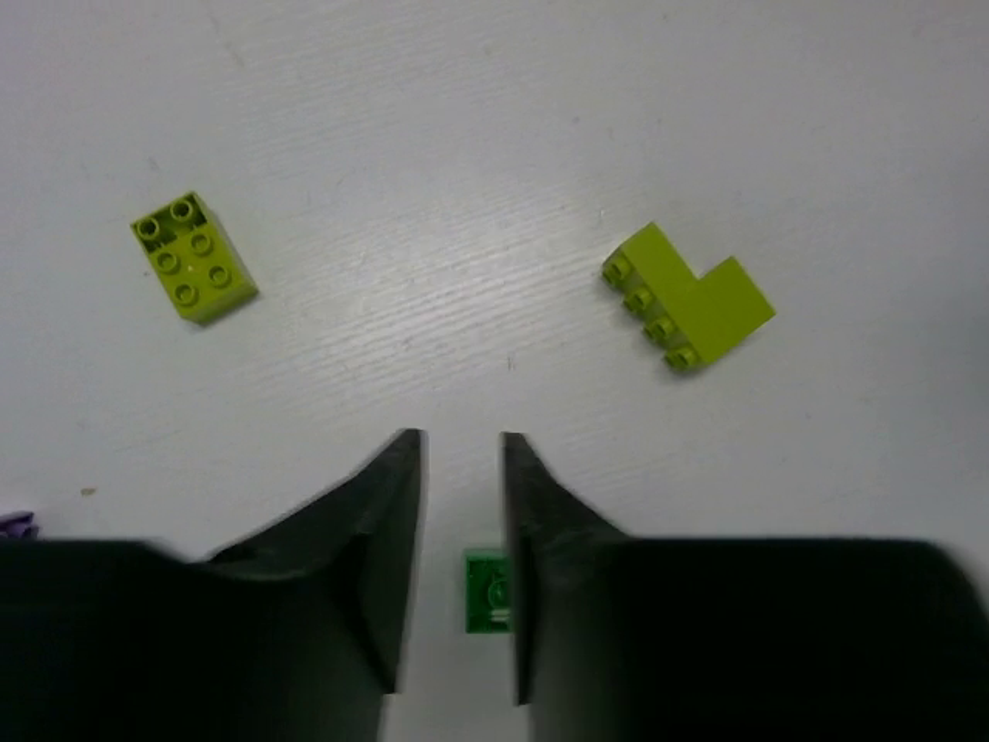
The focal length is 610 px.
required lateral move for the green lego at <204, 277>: Left
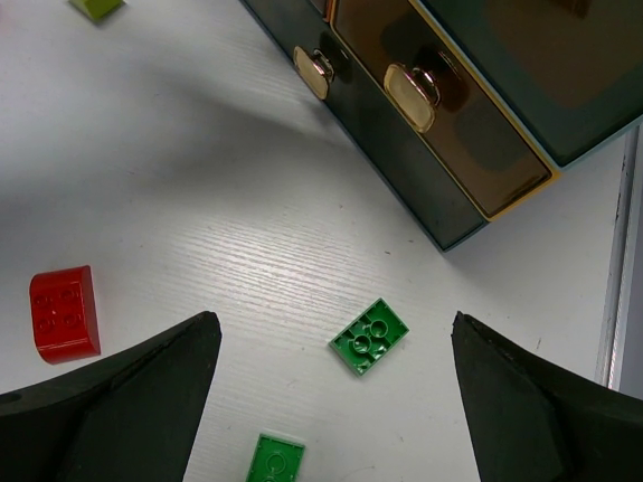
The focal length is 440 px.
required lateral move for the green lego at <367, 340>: Right
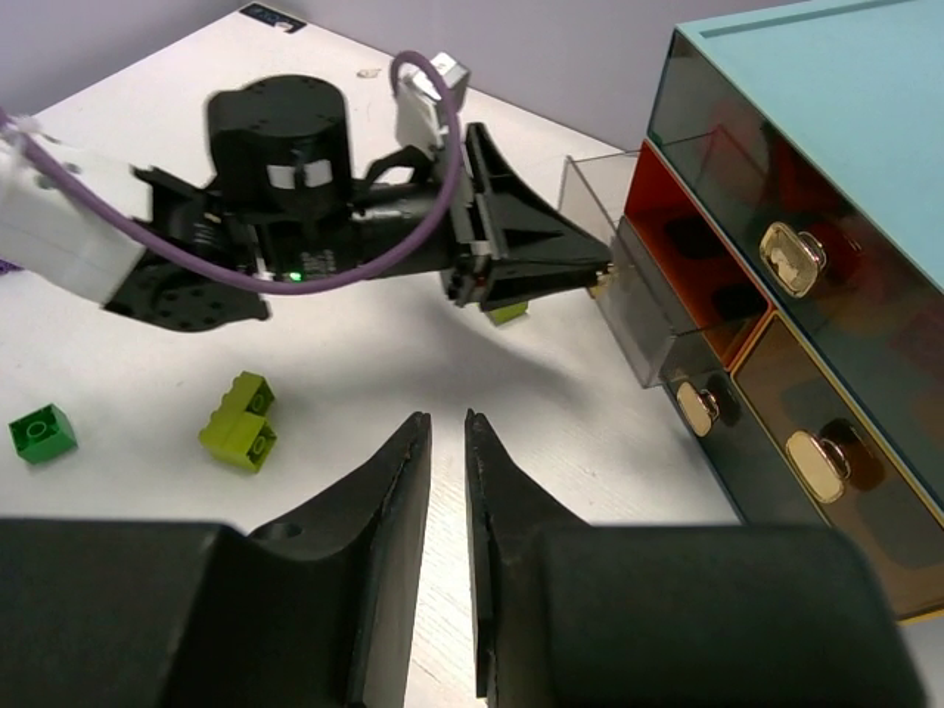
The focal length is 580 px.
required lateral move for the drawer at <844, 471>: Right
